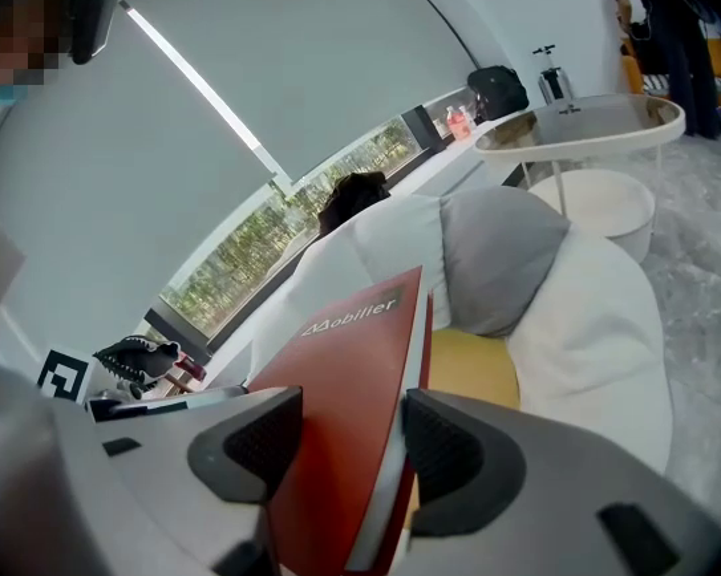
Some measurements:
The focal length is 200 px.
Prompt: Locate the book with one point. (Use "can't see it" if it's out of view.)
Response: (347, 384)

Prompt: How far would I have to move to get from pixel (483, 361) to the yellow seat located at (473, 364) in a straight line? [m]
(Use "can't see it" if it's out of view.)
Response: approx 0.020 m

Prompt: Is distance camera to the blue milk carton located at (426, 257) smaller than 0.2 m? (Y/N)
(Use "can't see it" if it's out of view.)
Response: can't see it

